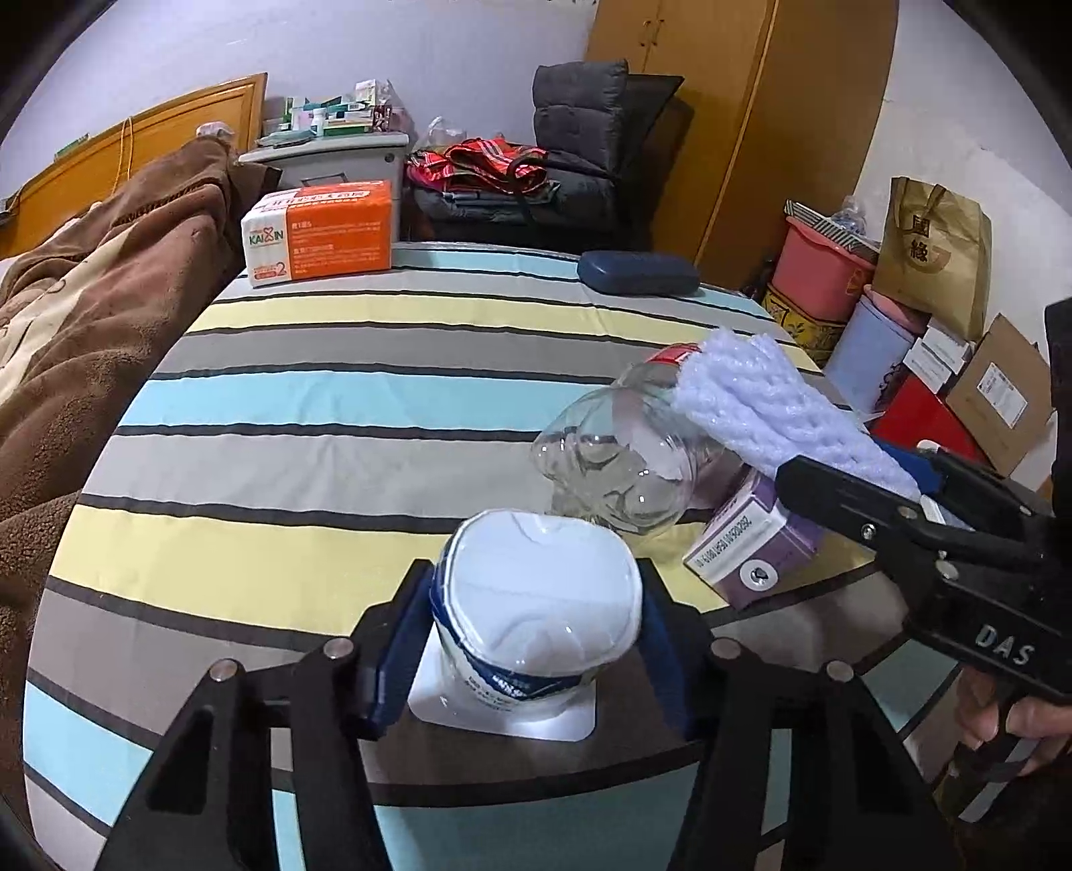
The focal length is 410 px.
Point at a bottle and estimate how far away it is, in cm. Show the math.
Pixel: (623, 461)
Endpoints: (601, 388), (675, 520)
Apparent span = √((675 - 601)² + (520 - 388)²) = 151 px
Actual span ≈ 5.3 cm
Depth = focal length · actual span / apparent span = 410 · 5.3 / 151 = 14.4 cm
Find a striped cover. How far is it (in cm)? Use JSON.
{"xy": [318, 433], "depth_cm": 17.9}
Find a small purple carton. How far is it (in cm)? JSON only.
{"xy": [754, 539], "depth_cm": 13.2}
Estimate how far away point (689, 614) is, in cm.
8.5
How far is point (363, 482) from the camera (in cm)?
16.6
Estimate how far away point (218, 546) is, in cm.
13.0
